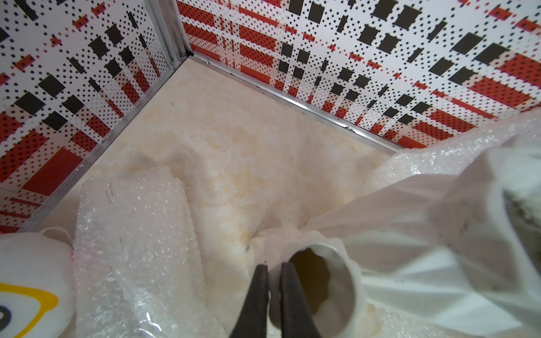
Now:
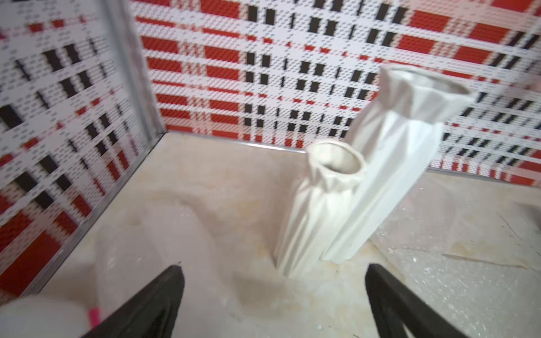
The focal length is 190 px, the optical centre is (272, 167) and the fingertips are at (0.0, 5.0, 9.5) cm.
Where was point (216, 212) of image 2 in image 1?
[213, 178]
